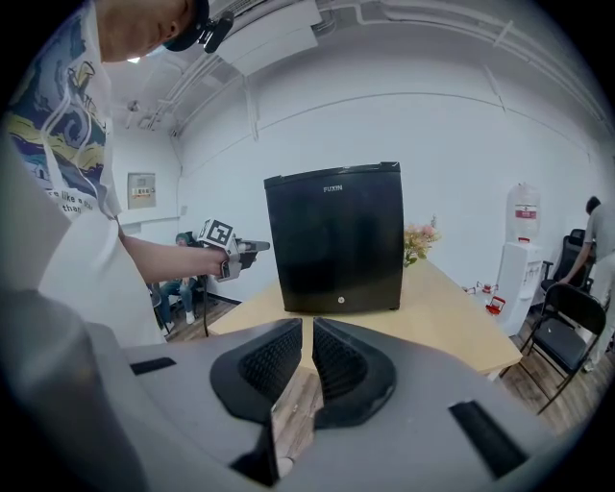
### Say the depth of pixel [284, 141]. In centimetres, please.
about 120.9 centimetres

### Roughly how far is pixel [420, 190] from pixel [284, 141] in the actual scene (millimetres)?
about 1258 millimetres

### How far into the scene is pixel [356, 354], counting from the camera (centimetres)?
about 6.1 centimetres

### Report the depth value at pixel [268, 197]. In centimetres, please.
about 43.3 centimetres

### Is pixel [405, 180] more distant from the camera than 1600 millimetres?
no

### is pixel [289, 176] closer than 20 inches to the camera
yes

